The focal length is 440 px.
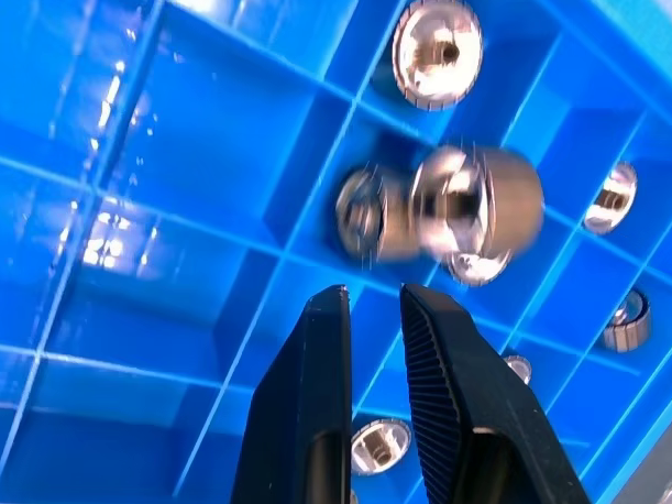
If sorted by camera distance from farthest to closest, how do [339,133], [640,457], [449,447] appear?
[640,457]
[339,133]
[449,447]

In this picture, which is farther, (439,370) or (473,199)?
(473,199)

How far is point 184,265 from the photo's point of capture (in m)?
0.162

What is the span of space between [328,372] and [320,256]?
89mm

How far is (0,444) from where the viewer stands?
0.136 m

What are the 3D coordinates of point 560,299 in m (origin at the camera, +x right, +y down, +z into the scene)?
(0.113, 0.024, 0.221)

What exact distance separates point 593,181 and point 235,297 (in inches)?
5.96

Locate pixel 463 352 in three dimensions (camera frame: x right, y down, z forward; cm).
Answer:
(2.1, 1.7, 7.3)

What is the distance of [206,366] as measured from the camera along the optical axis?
0.508 ft

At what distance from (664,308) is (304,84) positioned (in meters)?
0.206

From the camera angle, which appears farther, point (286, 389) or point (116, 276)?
point (116, 276)

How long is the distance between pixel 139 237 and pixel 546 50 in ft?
0.502

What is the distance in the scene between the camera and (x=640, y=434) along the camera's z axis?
0.221 meters

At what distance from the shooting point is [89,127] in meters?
0.133

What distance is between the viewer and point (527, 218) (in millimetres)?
145

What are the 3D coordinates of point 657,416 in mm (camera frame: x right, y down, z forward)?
(161, 83, 221)

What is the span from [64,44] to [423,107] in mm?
112

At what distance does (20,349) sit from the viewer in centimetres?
12.2

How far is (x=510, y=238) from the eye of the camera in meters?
0.145

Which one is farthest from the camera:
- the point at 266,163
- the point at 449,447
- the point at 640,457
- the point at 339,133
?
the point at 640,457

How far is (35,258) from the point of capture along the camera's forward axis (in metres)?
0.140

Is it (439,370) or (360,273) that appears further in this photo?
(360,273)

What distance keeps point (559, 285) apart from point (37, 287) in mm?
230
